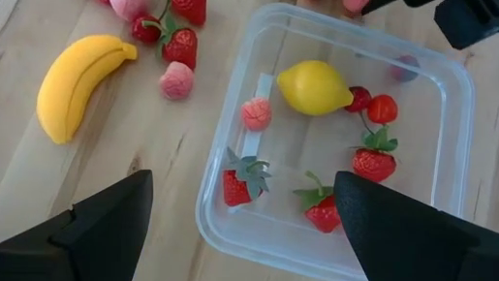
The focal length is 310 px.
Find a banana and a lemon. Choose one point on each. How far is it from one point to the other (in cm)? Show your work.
Banana: at (77, 86), depth ≈ 23.2 cm
Lemon: at (315, 87), depth ≈ 23.9 cm
Offset across the image ≈ 17.9 cm
Depth offset = 23.9 − 23.2 = 0.7 cm
Straight-line distance = √(offset across the image² + depth offset²) = √(17.9² + 0.7²) = 17.9 cm
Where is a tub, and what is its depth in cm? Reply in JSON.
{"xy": [448, 161], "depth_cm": 28.2}
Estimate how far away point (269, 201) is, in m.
0.258
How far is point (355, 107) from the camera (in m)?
0.262
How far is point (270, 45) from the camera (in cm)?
28.4
